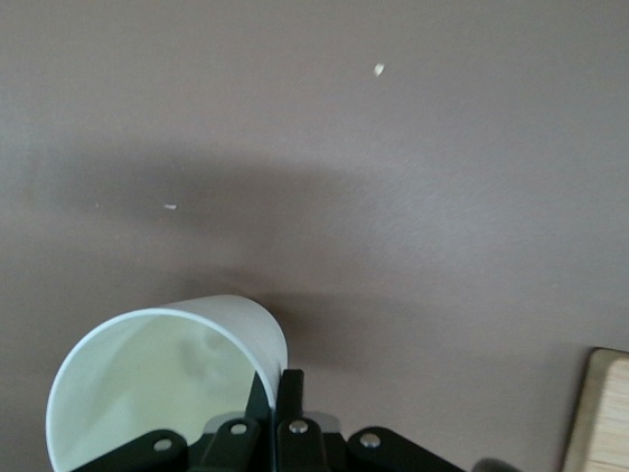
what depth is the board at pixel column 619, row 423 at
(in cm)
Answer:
Roughly 21.2 cm.
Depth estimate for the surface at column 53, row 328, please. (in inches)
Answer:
Roughly 9.0 in.
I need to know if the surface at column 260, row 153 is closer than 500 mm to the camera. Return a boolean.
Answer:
True
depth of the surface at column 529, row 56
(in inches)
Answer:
Roughly 8.5 in.
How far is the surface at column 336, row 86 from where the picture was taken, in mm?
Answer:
Roughly 219 mm.
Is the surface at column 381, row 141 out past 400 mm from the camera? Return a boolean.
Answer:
False
